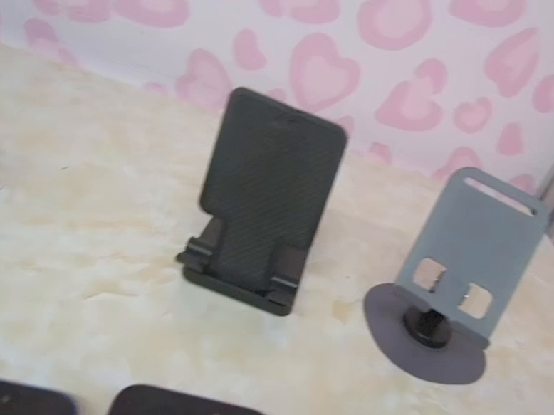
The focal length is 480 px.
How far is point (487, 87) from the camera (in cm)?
50.6
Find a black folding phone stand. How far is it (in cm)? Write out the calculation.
Location: (278, 149)
Edge pixels: (229, 296), (292, 107)
Span in the image = √((292 − 229)² + (296 − 107)²) = 199 px
Physical span ≈ 10.6 cm
Depth = focal length × physical span / span in the image = 480 × 10.6 / 199 = 25.6 cm
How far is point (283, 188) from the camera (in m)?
0.267
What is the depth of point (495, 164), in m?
0.553
